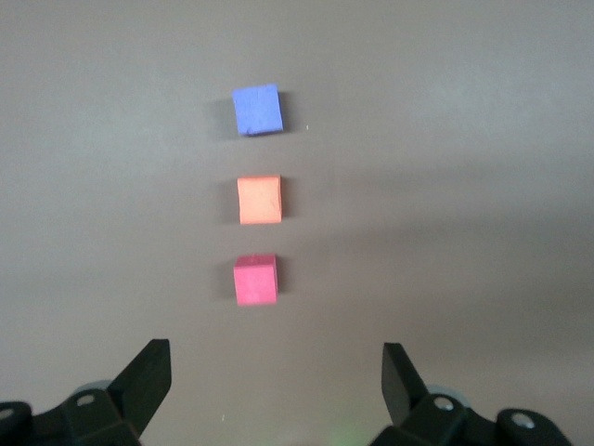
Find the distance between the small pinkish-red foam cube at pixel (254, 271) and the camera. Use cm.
~53.5 cm

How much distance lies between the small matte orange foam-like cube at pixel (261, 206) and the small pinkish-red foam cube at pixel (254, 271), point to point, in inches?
~3.9 in

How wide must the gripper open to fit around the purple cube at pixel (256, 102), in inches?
~2.4 in

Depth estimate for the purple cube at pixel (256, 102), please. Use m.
~0.486 m

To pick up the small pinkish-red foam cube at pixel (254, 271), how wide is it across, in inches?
~2.5 in

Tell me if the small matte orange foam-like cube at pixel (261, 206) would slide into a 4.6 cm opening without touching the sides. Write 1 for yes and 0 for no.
0

